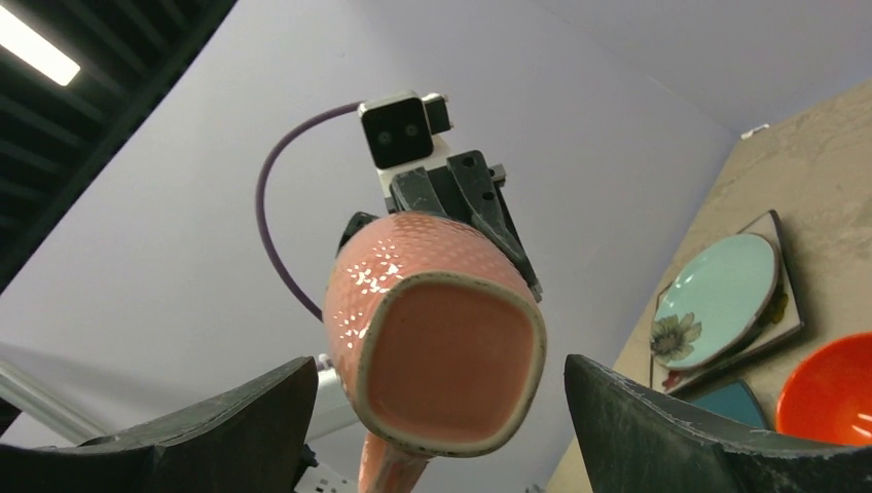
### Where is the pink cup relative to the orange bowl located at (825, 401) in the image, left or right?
Left

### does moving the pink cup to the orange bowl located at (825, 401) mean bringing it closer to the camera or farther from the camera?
Farther

